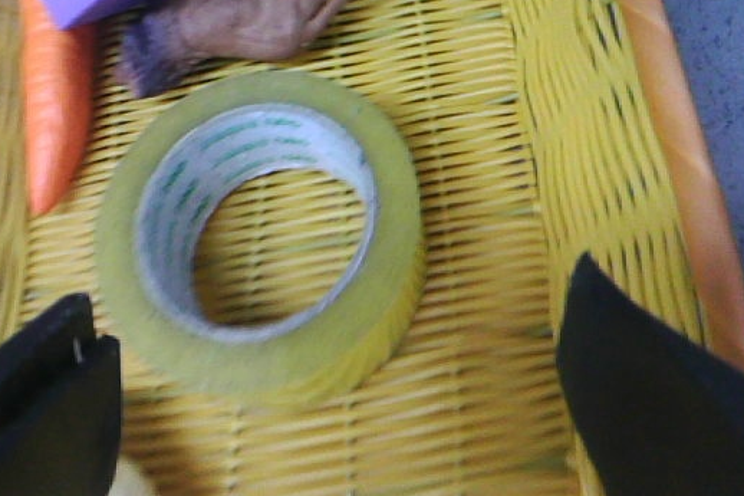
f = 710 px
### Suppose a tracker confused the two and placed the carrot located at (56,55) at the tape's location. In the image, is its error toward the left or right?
right

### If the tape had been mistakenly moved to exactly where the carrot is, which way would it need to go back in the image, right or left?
right

